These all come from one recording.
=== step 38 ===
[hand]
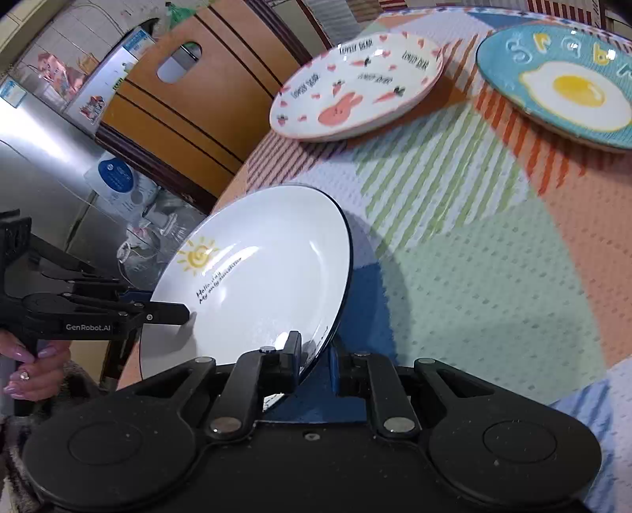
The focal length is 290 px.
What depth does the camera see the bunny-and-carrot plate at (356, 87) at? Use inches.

11.2

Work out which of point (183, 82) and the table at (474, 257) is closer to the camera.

table at (474, 257)

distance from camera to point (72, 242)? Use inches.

48.9

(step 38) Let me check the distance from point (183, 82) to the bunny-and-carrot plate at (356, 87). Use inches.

12.8

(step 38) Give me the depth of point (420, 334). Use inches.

6.5

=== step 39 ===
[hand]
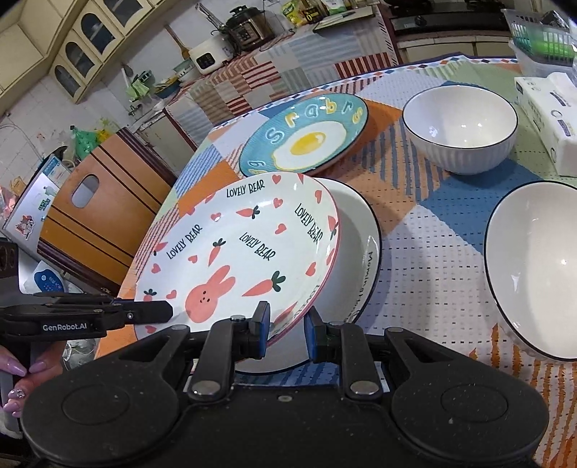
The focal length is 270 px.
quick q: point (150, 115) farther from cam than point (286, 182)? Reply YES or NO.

YES

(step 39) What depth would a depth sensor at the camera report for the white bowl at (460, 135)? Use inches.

8.5

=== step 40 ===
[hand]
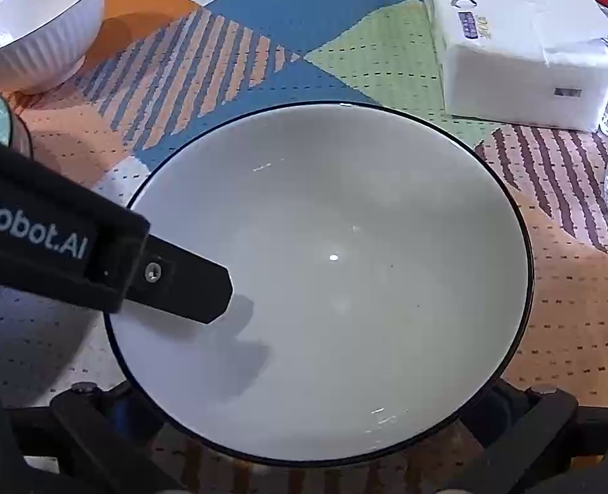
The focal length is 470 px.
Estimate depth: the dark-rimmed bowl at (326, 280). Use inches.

6.1

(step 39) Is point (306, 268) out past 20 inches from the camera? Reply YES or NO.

NO

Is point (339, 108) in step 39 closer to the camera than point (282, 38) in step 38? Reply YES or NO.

YES

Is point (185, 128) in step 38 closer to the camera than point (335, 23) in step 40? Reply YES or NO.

NO

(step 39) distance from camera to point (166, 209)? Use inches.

19.4

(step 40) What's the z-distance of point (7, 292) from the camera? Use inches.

7.7

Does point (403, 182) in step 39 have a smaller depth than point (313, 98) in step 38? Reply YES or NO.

YES

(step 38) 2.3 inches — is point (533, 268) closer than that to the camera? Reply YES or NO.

NO

